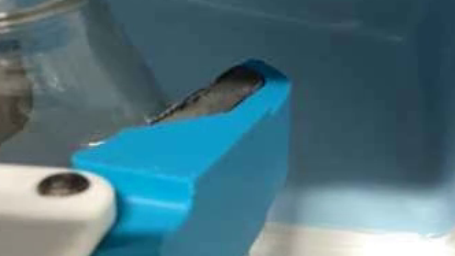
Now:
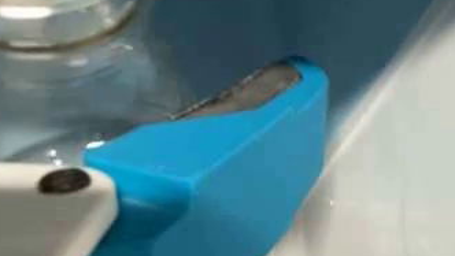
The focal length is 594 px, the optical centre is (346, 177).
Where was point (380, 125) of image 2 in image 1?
out of view
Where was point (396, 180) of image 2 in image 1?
out of view
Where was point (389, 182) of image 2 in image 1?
out of view
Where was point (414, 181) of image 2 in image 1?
out of view
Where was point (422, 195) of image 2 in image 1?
out of view
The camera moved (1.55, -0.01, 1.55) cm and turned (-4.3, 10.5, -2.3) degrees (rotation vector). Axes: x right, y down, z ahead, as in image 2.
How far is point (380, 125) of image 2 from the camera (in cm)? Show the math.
In image 1: out of view, so can't triangulate
Depth ~ 18.7 cm
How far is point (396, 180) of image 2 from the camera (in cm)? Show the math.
In image 1: out of view, so can't triangulate
Depth ~ 17.3 cm
